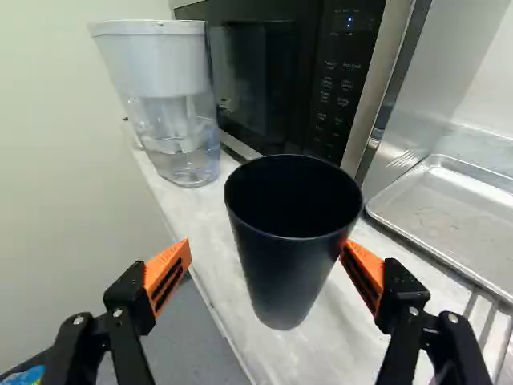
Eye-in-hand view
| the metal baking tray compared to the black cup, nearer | The black cup |
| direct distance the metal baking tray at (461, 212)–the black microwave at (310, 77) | 14.4 in |
